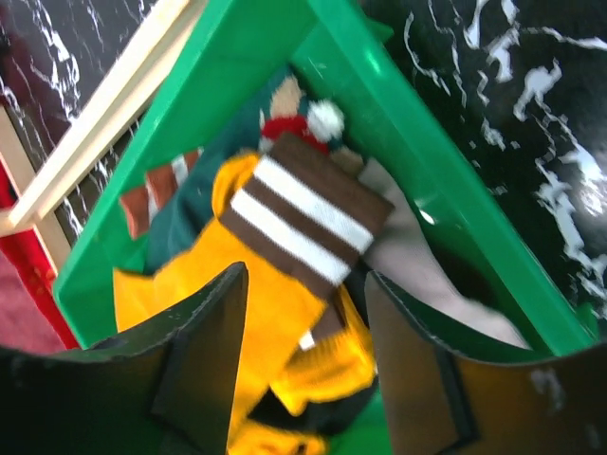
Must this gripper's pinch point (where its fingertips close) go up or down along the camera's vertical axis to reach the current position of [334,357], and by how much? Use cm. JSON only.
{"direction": "down", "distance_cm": 4.3}

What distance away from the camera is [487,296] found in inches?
7.10

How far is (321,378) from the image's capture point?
187mm

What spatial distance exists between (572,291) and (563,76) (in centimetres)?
9.3

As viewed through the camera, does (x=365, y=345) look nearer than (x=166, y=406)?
No

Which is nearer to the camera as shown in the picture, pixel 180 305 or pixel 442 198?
pixel 180 305

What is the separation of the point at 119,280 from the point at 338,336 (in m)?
0.21

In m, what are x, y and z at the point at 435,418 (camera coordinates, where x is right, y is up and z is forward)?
(0.022, -0.032, 0.064)

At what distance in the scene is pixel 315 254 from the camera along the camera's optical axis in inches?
7.21

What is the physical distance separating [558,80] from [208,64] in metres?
0.15

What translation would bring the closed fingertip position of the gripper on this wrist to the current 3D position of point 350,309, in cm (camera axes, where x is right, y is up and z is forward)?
(2.3, -1.9, 3.3)

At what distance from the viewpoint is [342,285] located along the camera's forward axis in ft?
0.61

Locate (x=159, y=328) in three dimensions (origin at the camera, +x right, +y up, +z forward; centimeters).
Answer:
(-3.6, -2.3, 8.9)

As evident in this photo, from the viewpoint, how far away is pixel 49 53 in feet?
1.15

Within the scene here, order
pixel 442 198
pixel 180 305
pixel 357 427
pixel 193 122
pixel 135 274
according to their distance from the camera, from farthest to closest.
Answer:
pixel 135 274, pixel 357 427, pixel 193 122, pixel 442 198, pixel 180 305

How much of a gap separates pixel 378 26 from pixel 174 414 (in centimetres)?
17.6

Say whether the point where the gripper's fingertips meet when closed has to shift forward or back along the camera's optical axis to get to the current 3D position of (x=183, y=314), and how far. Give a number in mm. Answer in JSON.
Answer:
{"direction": "back", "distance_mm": 50}

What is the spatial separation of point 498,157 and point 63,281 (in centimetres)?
35.4

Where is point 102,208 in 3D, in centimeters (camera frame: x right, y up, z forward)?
(-14.0, 1.6, 25.3)

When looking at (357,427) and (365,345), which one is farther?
(357,427)

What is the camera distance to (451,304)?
159 millimetres

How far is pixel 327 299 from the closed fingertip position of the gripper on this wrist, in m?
0.04

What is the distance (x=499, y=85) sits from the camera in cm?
16.0

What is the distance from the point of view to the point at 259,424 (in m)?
0.21

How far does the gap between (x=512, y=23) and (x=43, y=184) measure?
1.241 feet

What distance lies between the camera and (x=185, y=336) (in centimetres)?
8.3

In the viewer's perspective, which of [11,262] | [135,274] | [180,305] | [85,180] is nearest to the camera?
[180,305]
